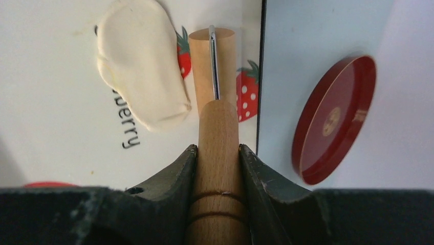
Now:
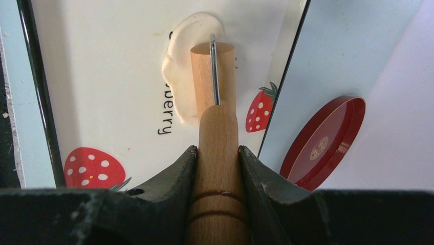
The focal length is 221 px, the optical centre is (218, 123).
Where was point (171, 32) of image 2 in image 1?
[95, 27]
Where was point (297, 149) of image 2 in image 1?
[303, 129]
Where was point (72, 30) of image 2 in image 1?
out of view
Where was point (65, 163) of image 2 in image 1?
hidden
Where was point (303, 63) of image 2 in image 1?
[285, 30]
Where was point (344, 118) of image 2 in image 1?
[354, 82]
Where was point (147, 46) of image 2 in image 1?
[69, 50]
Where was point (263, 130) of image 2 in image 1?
[254, 116]
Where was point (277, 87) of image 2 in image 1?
[257, 64]
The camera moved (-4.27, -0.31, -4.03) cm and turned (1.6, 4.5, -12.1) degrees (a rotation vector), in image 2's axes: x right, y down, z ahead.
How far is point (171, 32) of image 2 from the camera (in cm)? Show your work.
Same point in image 1: (95, 27)
Lens distortion: small
Without the rotation = (95, 27) rotated by (-1.6, -4.5, 12.1) degrees = (97, 4)
Parallax in x = 97 − 171 = -74 px
Pixels from centre = 97 − 218 = -121 px
Depth = (focal length × move right − pixels from centre × move ahead) ÷ parallax = (221 × (-4.27) − (-121) × (-4.03)) ÷ (-74) = (-943.67 − 487.63) ÷ (-74) = -1431.3 ÷ (-74) = 19.3 cm
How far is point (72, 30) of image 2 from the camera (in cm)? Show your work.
Same point in image 1: out of view, so can't triangulate
Depth ≈ 15.1 cm
